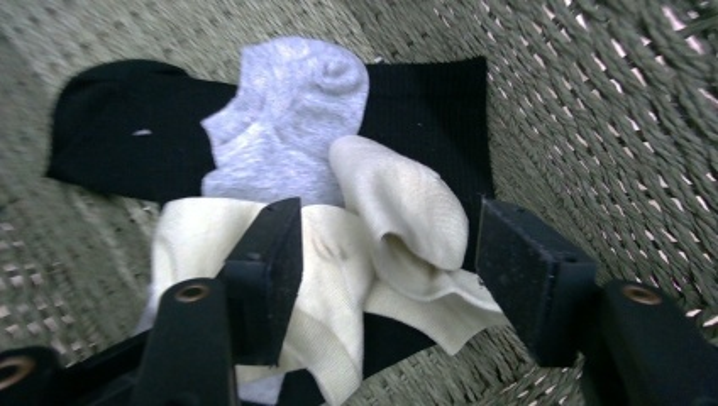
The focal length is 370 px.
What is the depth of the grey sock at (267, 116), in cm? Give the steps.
True span ≈ 7.1 cm
Opposite edges: (218, 112), (360, 125)
Span in pixels = √((360 − 218)² + (125 − 112)²) = 143 px
Depth = focal length × true span / span in pixels = 370 × 7.1 / 143 = 18.4 cm
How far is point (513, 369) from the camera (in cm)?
19.9
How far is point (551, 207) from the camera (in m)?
0.207
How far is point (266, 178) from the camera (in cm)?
17.6
